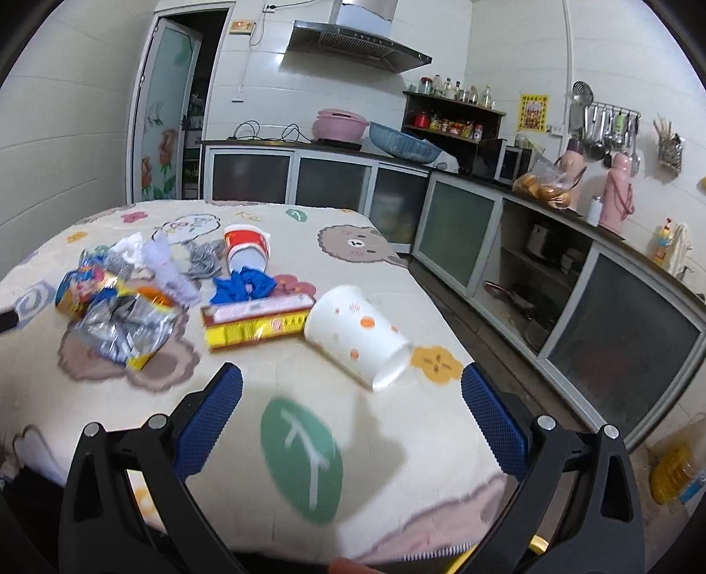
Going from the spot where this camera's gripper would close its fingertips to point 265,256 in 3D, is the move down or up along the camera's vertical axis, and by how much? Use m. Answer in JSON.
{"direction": "up", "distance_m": 0.078}

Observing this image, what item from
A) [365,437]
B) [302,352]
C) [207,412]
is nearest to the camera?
[207,412]

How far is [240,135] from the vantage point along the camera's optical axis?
1.534 metres

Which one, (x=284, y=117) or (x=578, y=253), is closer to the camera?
(x=578, y=253)

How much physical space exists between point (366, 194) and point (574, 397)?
1496mm

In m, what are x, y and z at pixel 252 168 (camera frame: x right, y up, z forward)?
(-0.548, 0.647, 1.296)

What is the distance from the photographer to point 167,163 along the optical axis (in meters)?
1.821

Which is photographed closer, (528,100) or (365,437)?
(365,437)

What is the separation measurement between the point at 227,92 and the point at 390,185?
136.0 centimetres

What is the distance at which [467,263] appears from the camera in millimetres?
1364

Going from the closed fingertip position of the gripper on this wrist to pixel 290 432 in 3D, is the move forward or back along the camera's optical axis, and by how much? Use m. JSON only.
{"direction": "forward", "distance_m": 0.041}

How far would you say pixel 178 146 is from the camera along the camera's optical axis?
1884 mm

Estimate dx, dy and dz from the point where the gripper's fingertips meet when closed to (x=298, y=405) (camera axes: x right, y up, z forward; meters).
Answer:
(-0.044, -0.055, 0.066)

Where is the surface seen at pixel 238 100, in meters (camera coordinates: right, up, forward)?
(-0.817, 1.324, 1.456)

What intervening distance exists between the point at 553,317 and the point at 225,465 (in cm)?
143.2

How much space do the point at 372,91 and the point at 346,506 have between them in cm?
229.6

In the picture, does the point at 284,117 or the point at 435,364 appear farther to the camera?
the point at 284,117

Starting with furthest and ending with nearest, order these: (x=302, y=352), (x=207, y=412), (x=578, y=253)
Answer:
(x=578, y=253) > (x=302, y=352) > (x=207, y=412)

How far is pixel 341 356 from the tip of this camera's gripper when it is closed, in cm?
9.9

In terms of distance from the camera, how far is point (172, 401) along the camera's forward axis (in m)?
0.163

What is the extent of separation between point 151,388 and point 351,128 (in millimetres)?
1787

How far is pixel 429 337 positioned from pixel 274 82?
2.022 m

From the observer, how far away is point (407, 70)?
1543mm

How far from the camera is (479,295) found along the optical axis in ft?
4.416

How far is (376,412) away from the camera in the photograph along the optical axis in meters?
0.207

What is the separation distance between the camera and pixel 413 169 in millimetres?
1560

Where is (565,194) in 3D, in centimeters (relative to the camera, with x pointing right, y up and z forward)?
(90.4, 39.5, 84.3)
